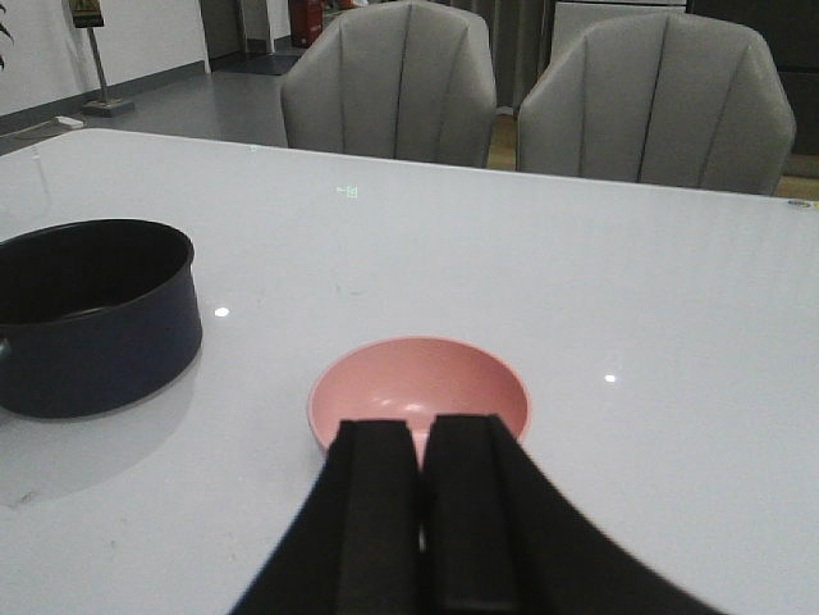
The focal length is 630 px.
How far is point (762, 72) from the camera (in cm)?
109.6
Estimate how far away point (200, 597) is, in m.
0.330
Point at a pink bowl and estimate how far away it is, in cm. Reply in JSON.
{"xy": [411, 378], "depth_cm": 43.5}
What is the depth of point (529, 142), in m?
1.213
